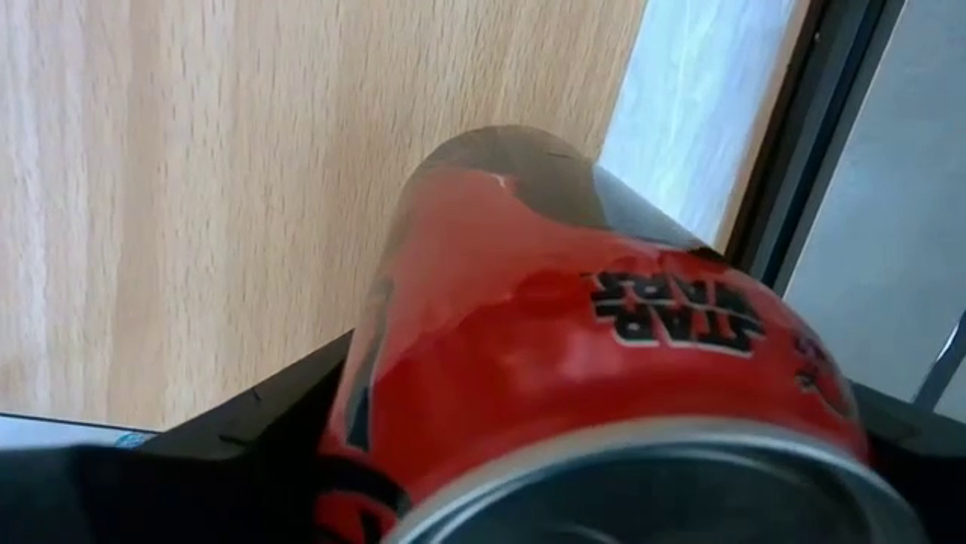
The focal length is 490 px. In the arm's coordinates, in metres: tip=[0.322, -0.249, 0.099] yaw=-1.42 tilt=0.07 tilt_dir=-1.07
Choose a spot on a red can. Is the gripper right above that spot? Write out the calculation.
Red can: at (587, 363)
Going straight down, the gripper lands at: (503, 279)
Error right in the picture ≈ -0.003 m
Error up in the picture ≈ 0.028 m (measured in the arm's xy plane; from this camera angle, the point appears below the landing spot)
Picture right, in the arm's axes = (cos(yaw), sin(yaw)) = (cos(-1.42), sin(-1.42)) = (0.150, -0.989)
Picture up, in the arm's axes = (-sin(yaw), cos(yaw)) = (0.989, 0.150)
Move = error right · picture right + error up · picture up = -0.003 · (0.150, -0.989) + 0.028 · (0.989, 0.150) = (0.027, 0.007) m
Target = tip + move = (0.322, -0.249) + (0.027, 0.007) = (0.349, -0.242) m
Length of the move = √(0.027² + 0.007²) = 0.028 m
Lined up (within 0.02 m)? 0.028 ≥ 0.02, so no
